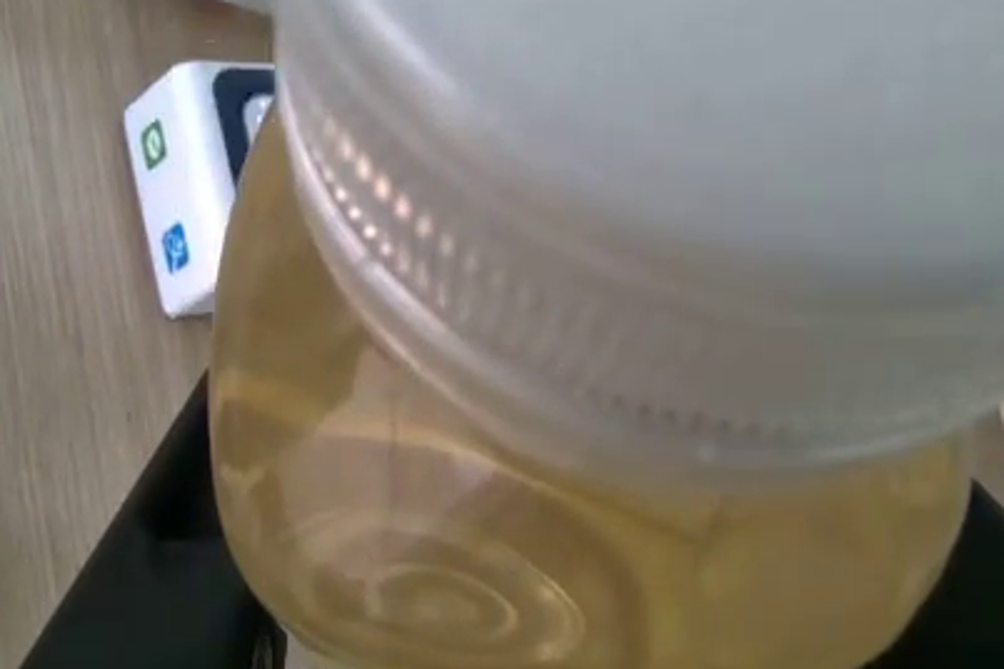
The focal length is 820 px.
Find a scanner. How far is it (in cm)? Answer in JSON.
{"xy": [196, 180], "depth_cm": 32.5}
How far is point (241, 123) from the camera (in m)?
0.330
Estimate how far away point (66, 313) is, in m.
0.327
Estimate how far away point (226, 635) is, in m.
0.072
